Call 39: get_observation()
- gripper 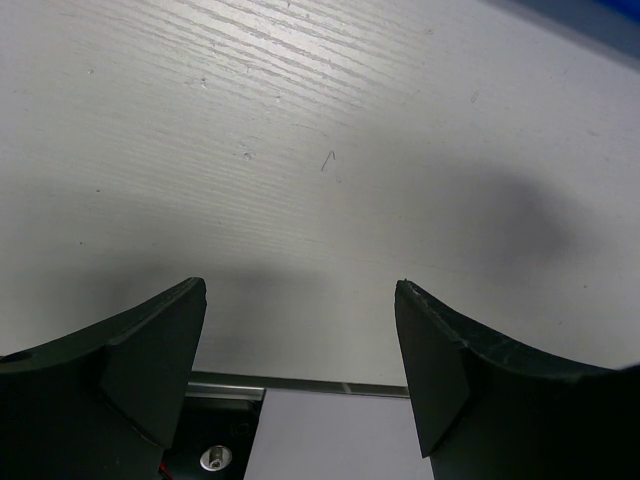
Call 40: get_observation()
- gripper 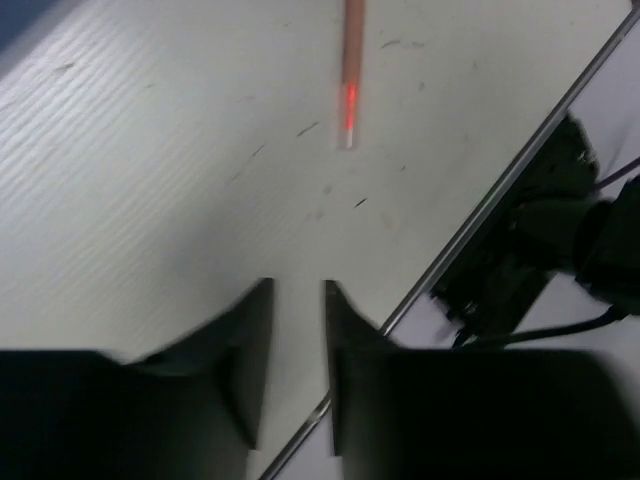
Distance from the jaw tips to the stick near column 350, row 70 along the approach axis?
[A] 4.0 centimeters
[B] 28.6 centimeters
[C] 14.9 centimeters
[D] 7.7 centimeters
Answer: [C]
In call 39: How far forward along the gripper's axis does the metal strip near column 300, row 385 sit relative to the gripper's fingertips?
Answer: 1.1 centimeters
